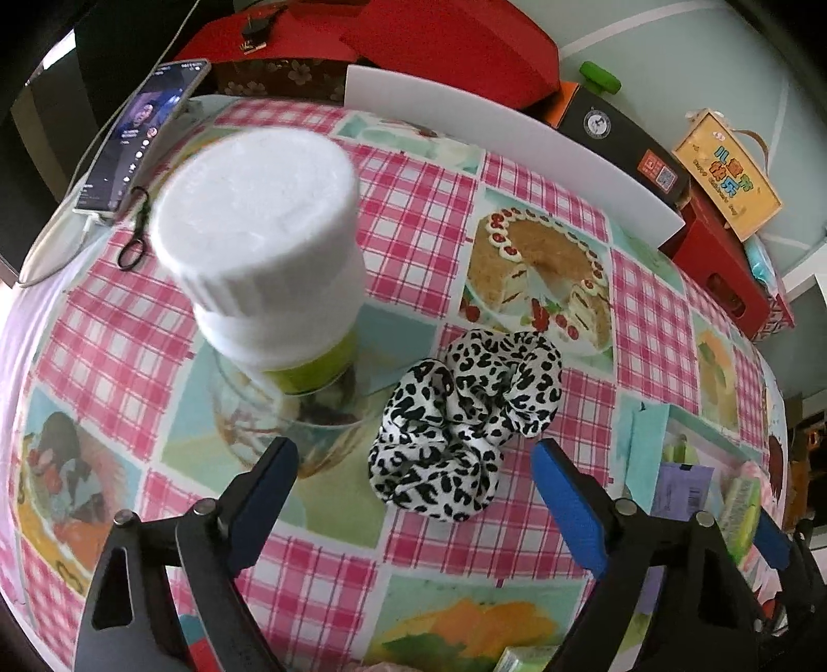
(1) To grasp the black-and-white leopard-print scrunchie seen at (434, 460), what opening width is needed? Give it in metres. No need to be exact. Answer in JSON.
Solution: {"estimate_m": 0.05}
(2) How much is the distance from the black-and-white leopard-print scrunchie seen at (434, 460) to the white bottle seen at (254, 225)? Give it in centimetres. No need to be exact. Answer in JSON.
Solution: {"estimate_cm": 10}
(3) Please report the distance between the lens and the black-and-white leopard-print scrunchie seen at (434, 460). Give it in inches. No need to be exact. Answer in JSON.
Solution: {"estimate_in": 5}
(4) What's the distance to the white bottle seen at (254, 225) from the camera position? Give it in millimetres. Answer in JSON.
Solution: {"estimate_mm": 52}
